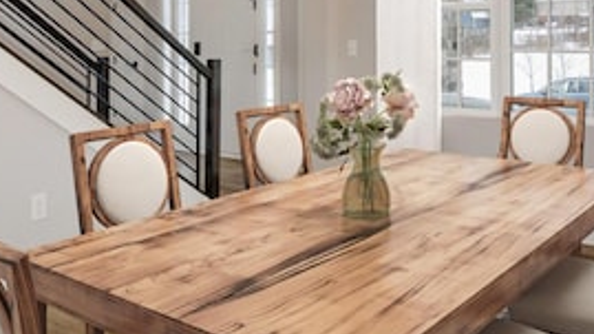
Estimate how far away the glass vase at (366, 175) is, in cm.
193.3
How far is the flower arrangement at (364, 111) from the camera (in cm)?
196.2
